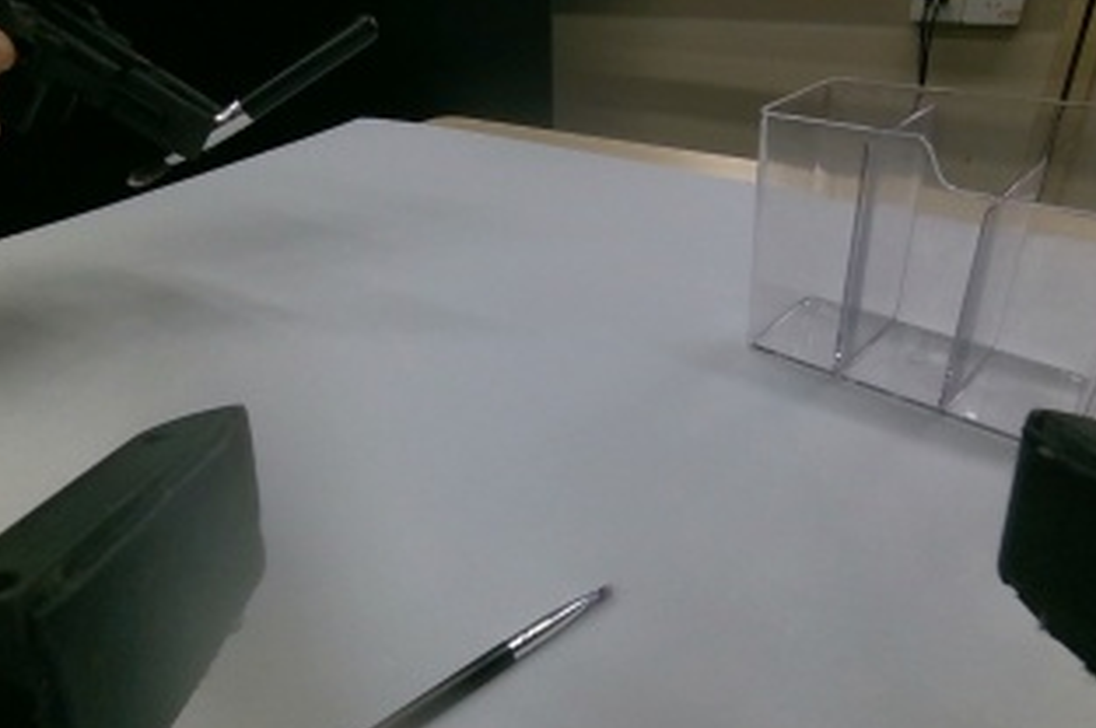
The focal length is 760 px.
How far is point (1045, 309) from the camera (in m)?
0.237
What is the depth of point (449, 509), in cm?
25.9
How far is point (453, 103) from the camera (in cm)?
125.6
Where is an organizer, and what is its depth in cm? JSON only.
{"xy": [964, 211], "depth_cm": 24.0}
